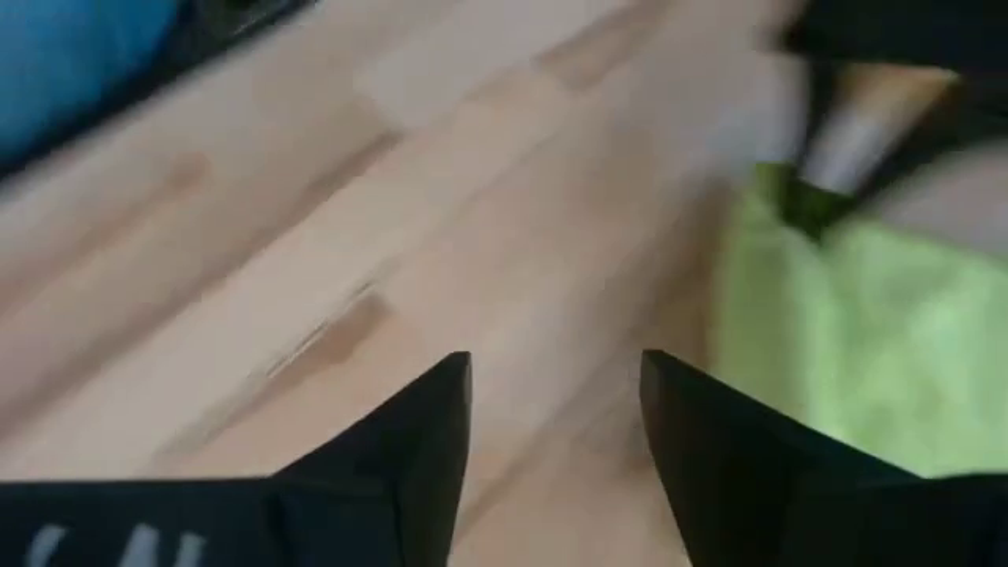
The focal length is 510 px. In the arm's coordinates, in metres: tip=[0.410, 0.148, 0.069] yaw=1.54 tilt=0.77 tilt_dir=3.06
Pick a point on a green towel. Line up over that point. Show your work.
Green towel: at (862, 325)
Spot straight below the gripper: (528, 425)
Offset right in the image ≈ 0.127 m
Offset up in the image ≈ 0.037 m
Image right, in the arm's axes = (cos(yaw), sin(yaw)) = (cos(1.54), sin(1.54)) = (0.031, 1.000)
Image up, in the arm's axes = (-sin(yaw), cos(yaw)) = (-1.000, 0.031)
Move = offset right * image right + offset up * image up = 0.127 * (0.031, 1.000) + 0.037 * (-1.000, 0.031) = (-0.033, 0.128) m
New position = tip + move = (0.410, 0.148) + (-0.033, 0.128) = (0.377, 0.276) m
Length of the move = sqrt((-0.033)^2 + 0.128^2) = 0.132 m
Already lined up (within 0.02 m)? 0.132 >= 0.02, so no
